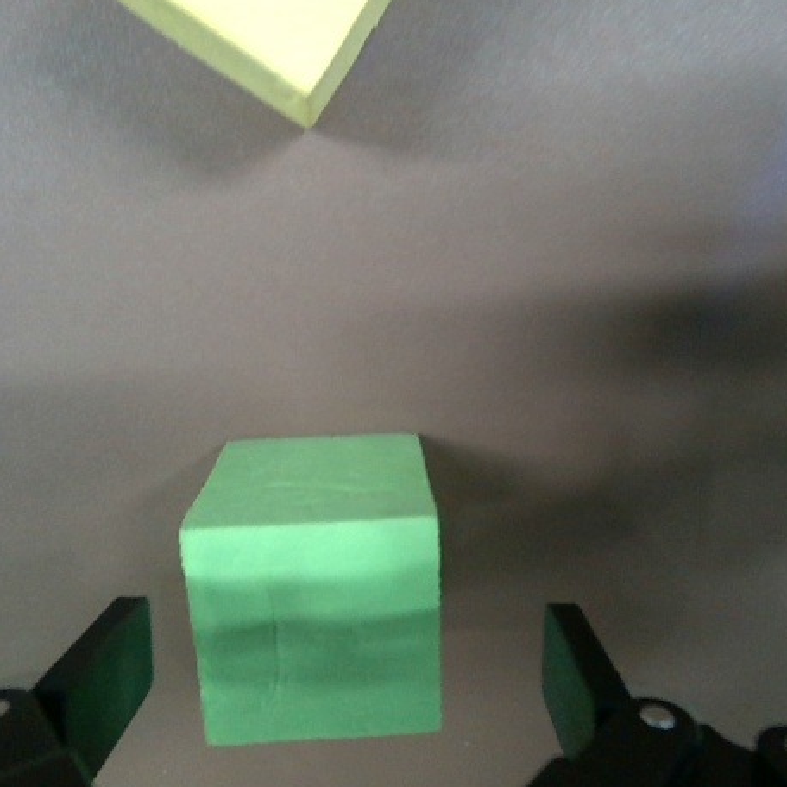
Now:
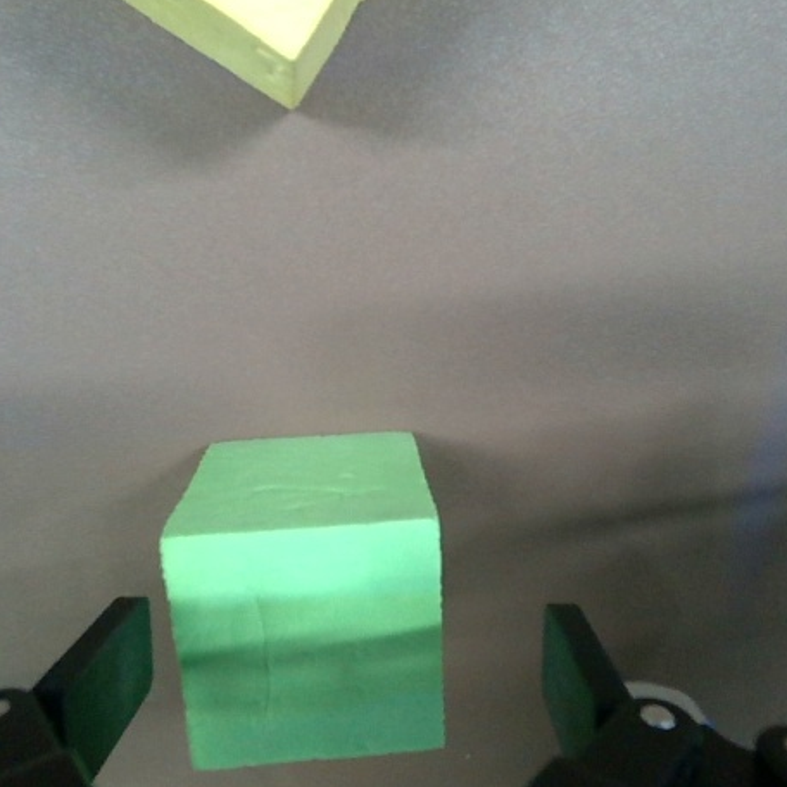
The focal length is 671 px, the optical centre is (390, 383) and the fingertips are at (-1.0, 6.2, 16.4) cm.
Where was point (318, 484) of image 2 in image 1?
[326, 482]
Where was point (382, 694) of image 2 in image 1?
[382, 680]
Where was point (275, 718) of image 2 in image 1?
[282, 700]
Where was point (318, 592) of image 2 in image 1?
[323, 585]
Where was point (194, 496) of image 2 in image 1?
[210, 491]
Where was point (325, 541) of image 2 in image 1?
[331, 536]
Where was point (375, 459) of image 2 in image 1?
[381, 460]
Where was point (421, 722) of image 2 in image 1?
[419, 706]
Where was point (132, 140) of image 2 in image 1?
[157, 156]
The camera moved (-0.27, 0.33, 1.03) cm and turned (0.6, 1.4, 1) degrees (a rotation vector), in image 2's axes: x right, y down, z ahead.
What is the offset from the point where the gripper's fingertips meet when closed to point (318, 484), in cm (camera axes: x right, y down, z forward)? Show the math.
Same point in image 1: (326, 482)
Lens distortion: small
Without the rotation = (326, 482) rotated by (-0.6, -1.4, -1) degrees = (311, 491)
Disparity in x = 311 − 318 = -7 px, too small to triangulate
Depth ≈ 16.7 cm
Right of the camera = (x − centre x) × depth ÷ focal length = (318 − 390) × 16.7 ÷ 671 = -1.8 cm
Down from the camera = (y − centre y) × depth ÷ focal length = (484 − 383) × 16.7 ÷ 671 = 2.5 cm
From the fingertips = (right, down, depth) − fingertips = (-1.8, 2.5, 16.7) − (-1.0, 6.2, 16.4) = (-0.8, -3.7, 0.3) cm
Between the fingers? no
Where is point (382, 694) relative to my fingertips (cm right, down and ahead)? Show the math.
Same point in image 1: (382, 680)
Lens distortion: small
Without the rotation = (382, 680) rotated by (-0.6, -1.4, -1) degrees = (371, 689)
Disparity in x = 371 − 382 = -11 px
Pixels from centre = 371 − 390 = -19 px
Depth = (focal length × move right − pixels from centre × move ahead) ÷ disparity = (671 × (-0.27) − (-19) × 1.03) ÷ (-11) = (-181.17 − (-19.57)) ÷ (-11) = -161.6 ÷ (-11) = 14.7 cm
Right of the camera = (x − centre x) × depth ÷ focal length = (382 − 390) × 14.7 ÷ 671 = -0.2 cm
Down from the camera = (y − centre y) × depth ÷ focal length = (694 − 383) × 14.7 ÷ 671 = 6.8 cm
From the fingertips = (right, down, depth) − fingertips = (-0.2, 6.8, 14.7) − (-1.0, 6.2, 16.4) = (0.8, 0.6, -1.7) cm
Between the fingers? yes
